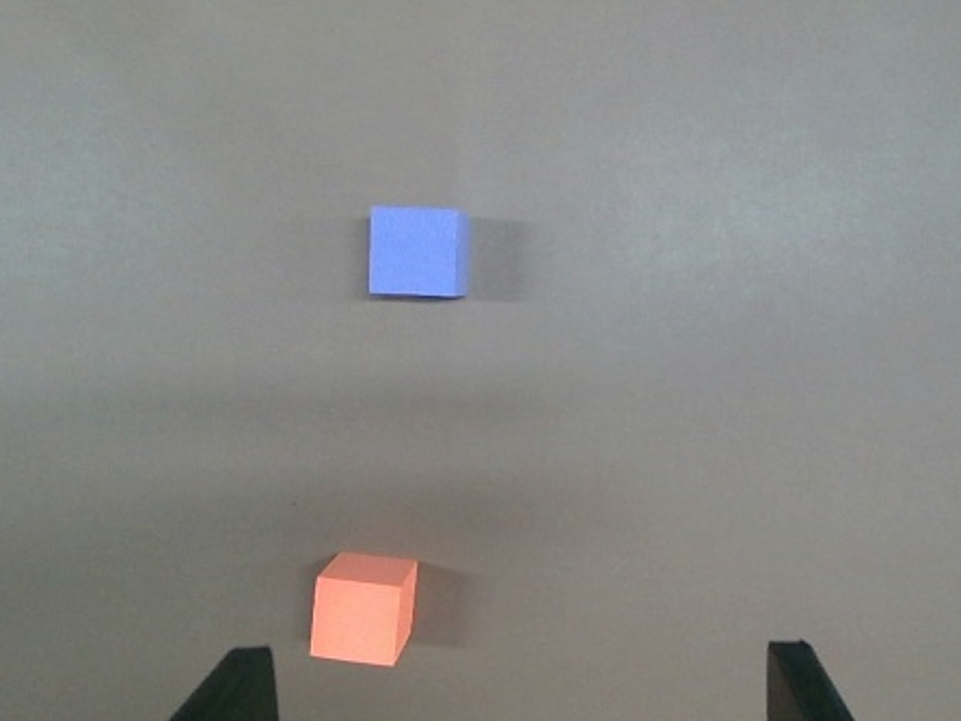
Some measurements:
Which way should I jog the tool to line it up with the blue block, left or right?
left
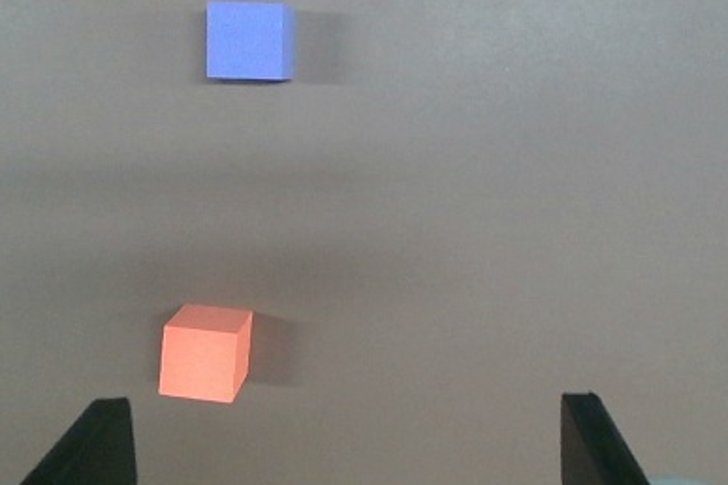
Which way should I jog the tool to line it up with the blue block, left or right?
left
